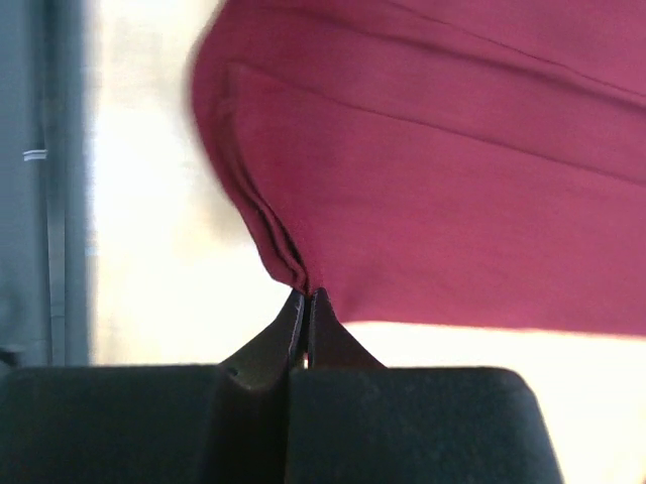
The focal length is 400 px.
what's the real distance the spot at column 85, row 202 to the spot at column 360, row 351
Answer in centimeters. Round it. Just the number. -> 14
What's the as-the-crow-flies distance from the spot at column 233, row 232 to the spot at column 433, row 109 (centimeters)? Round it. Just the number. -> 11
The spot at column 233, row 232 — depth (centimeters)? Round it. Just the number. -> 19
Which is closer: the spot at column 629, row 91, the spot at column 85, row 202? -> spot at column 85, row 202
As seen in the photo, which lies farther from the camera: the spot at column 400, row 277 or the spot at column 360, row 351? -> spot at column 400, row 277
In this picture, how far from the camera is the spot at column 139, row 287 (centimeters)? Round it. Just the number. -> 19
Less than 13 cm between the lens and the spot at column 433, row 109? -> no
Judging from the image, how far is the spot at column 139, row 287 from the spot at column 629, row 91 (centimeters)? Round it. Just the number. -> 26
